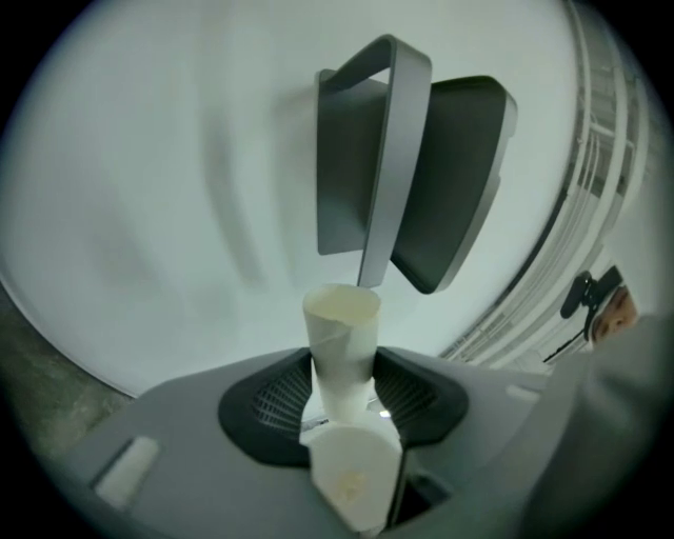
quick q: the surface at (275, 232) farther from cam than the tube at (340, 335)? Yes.
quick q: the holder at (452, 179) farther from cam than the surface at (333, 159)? No.
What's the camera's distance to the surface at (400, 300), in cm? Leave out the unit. 25.5
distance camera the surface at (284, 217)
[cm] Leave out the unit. 13.2
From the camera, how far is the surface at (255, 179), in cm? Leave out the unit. 10.6
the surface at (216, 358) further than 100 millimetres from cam Yes.
